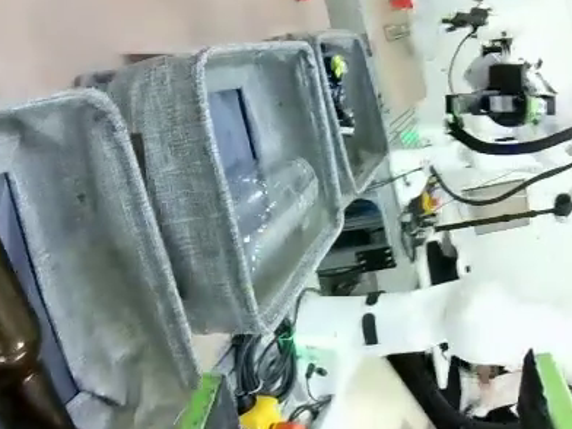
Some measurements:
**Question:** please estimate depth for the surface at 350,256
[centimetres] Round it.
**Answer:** 212 cm.

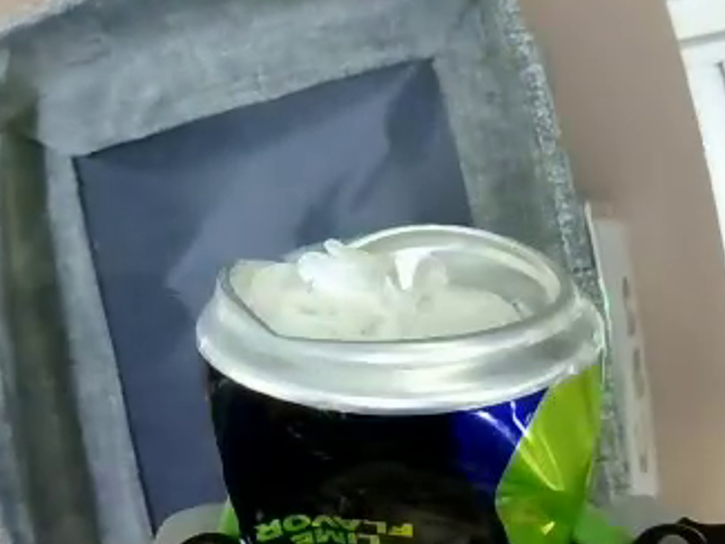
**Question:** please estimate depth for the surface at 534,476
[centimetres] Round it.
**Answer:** 10 cm.

